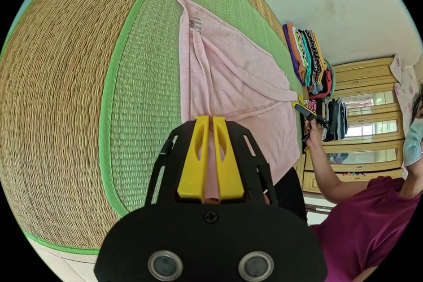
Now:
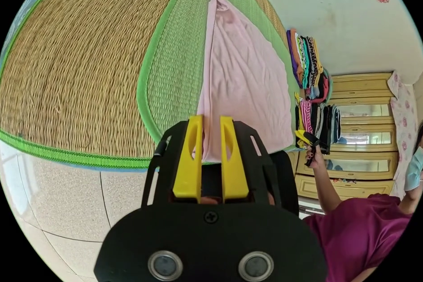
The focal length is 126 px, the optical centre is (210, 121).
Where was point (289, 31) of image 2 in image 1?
[285, 26]
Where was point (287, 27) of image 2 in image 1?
[283, 21]
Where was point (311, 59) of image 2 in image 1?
[313, 55]
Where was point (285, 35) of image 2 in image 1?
[282, 30]
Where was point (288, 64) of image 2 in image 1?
[288, 64]
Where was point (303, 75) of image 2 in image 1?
[305, 74]
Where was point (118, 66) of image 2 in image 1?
[75, 170]
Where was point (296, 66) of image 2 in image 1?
[297, 65]
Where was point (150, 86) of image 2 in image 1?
[118, 184]
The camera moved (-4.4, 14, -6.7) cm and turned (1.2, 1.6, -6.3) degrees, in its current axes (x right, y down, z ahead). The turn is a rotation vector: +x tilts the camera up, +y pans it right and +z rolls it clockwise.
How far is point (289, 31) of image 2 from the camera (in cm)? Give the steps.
Same point in image 1: (285, 26)
Lens distortion: too large to triangulate
Estimated depth ≈ 100.4 cm
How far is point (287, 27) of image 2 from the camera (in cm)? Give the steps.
Same point in image 1: (283, 21)
Lens distortion: too large to triangulate
Estimated depth ≈ 100.9 cm
